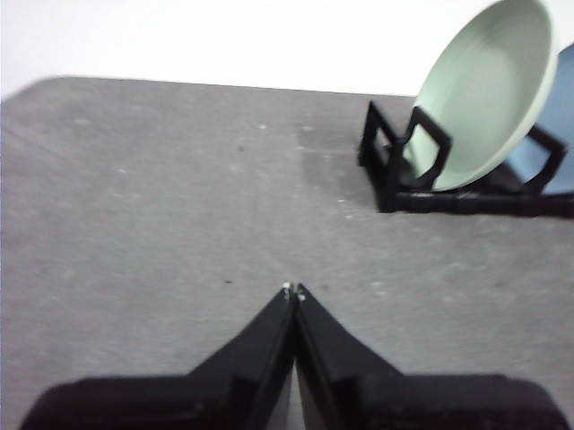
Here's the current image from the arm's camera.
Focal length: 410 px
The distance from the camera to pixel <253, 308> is 0.29 meters.
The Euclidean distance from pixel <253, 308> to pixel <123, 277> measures 0.10 meters.
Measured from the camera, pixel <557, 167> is 0.41 meters away.
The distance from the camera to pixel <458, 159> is 0.43 meters.
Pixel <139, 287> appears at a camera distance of 0.30 meters.
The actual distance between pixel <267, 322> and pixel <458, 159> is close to 0.38 meters.
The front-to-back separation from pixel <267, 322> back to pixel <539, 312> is 0.21 meters.
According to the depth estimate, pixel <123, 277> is 0.31 meters from the camera.
